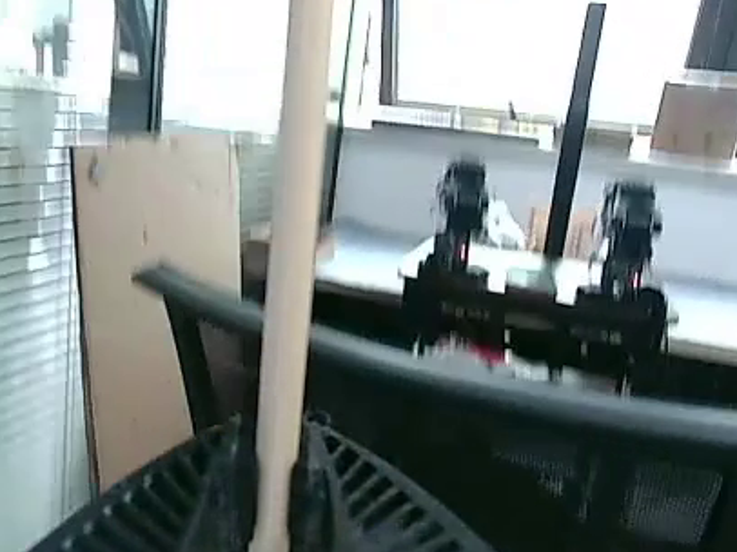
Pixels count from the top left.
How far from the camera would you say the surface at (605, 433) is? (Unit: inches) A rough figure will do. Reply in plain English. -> That's 19 inches.
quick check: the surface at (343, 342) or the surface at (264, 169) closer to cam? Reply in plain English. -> I'd say the surface at (343, 342).
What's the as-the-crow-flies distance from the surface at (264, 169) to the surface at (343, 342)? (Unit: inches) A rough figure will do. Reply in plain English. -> Roughly 41 inches.
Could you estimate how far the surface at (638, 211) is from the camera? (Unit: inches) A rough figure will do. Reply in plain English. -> 41 inches from the camera.
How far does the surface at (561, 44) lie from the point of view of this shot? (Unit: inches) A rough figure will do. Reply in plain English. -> Depth: 76 inches.
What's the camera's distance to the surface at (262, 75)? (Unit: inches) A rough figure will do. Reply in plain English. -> Somewhere near 59 inches.
